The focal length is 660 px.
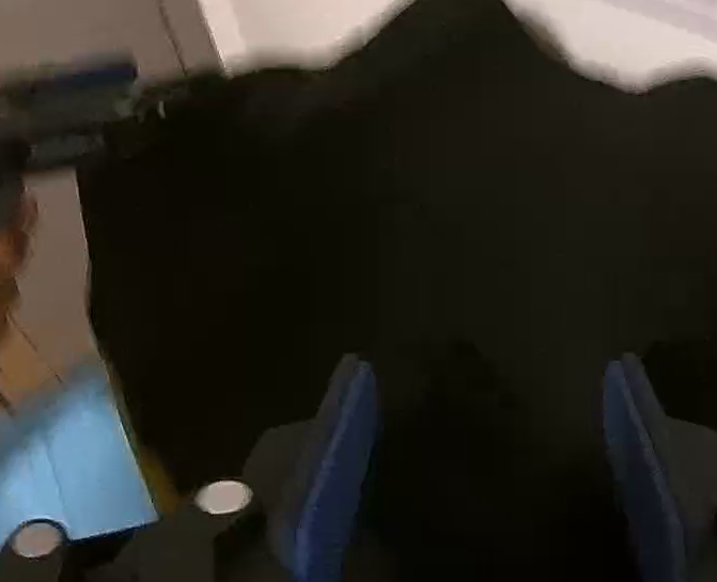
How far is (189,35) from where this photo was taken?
121.6 cm

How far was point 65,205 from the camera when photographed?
4.451 feet

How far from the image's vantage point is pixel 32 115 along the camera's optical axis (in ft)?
0.739

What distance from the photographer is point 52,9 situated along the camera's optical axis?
3.504 ft

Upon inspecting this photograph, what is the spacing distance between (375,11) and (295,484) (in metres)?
0.500

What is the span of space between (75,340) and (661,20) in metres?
1.565

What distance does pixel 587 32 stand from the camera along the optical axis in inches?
11.08

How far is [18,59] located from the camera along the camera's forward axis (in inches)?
42.53

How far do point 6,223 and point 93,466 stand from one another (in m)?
0.158

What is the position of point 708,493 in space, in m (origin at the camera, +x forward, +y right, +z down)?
(0.076, 0.045, 0.028)

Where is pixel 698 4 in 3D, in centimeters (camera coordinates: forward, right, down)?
(20.7, 12.5, -10.7)

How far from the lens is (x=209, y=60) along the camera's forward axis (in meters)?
1.258

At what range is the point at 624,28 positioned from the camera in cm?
25.5

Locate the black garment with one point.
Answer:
(483, 216)
